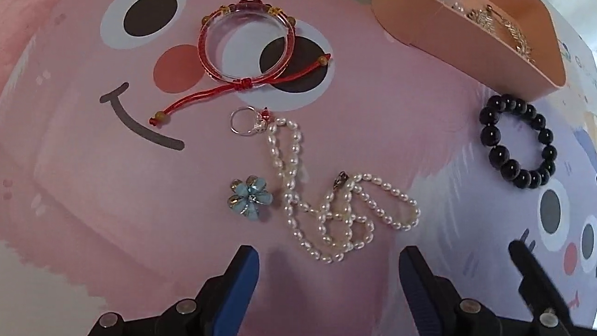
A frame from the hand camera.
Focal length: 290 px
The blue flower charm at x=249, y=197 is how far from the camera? 13.2cm
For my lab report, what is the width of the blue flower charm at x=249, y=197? 2.2cm
